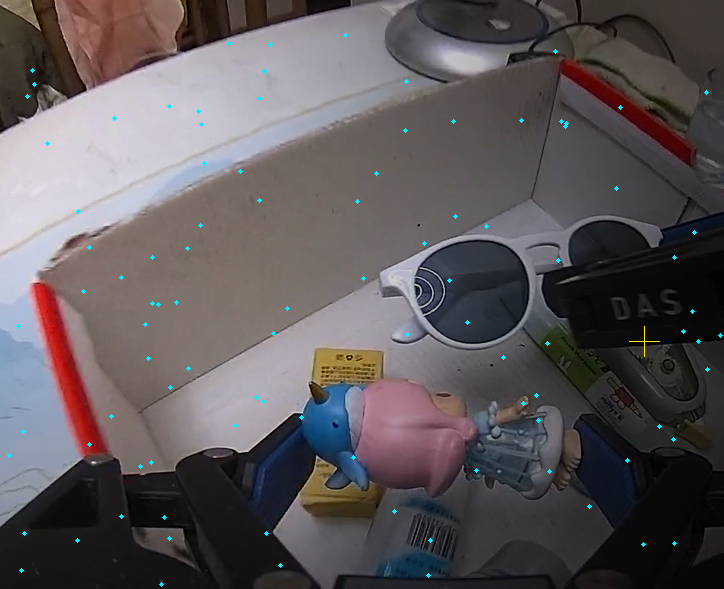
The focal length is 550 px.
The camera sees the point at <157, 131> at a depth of 16.2 inches.
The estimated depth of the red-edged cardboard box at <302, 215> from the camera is 9.6 inches.
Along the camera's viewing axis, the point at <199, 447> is 9.9 inches out.
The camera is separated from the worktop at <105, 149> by 15.9 inches.
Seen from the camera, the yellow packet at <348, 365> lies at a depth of 9.5 inches.
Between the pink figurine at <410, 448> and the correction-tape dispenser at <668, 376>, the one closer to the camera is the pink figurine.
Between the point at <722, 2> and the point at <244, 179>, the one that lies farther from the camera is the point at <722, 2>.
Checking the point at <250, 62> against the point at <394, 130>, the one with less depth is the point at <394, 130>.
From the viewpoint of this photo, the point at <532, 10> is 18.4 inches away.
